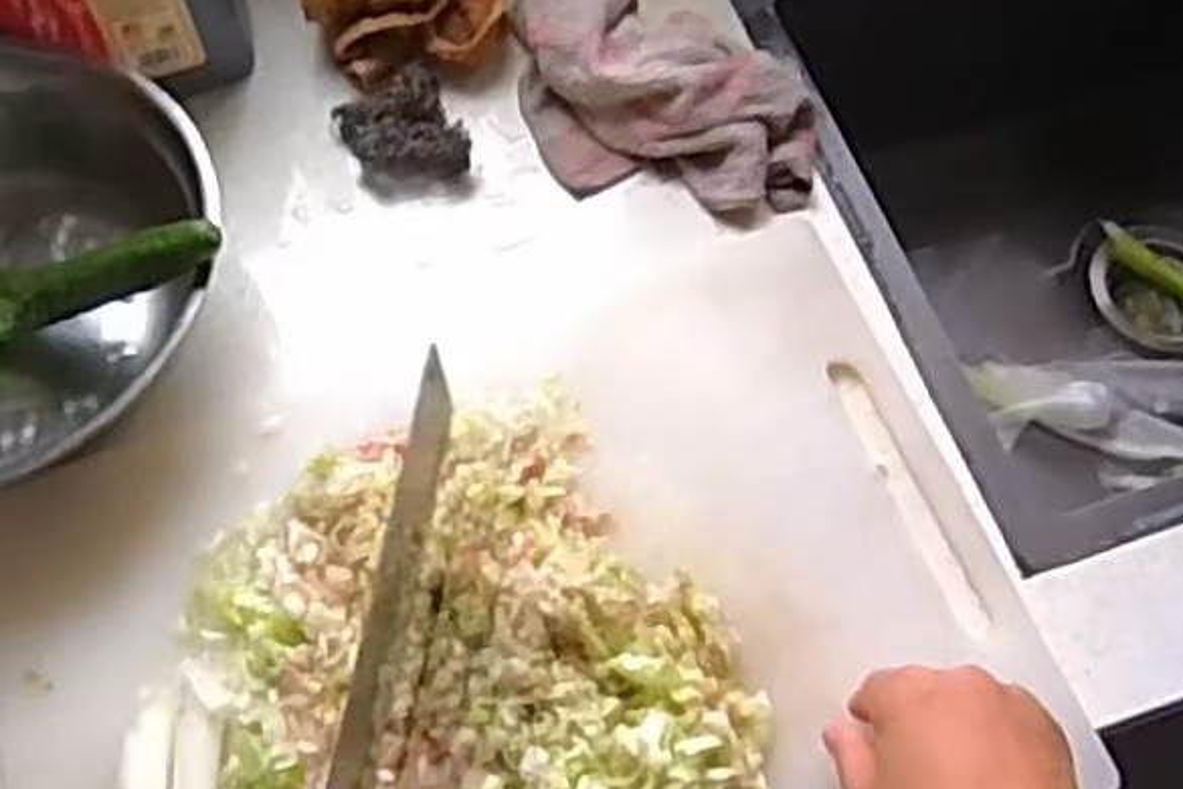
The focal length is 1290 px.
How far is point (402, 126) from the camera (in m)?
0.724
